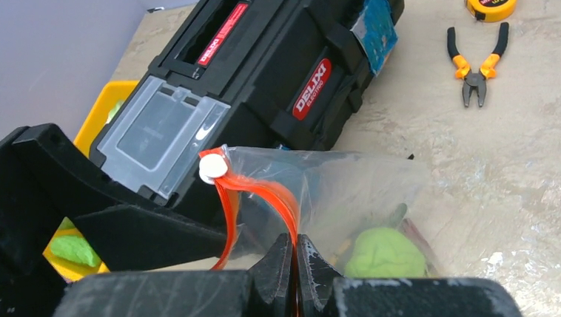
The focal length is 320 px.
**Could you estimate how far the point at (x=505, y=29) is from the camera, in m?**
0.422m

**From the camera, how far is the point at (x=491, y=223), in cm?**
34.6cm

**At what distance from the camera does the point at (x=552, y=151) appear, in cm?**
34.8cm

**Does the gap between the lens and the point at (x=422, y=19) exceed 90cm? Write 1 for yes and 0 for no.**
0

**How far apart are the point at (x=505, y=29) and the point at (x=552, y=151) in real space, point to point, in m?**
0.185m

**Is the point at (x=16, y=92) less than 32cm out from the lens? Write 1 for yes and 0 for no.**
0

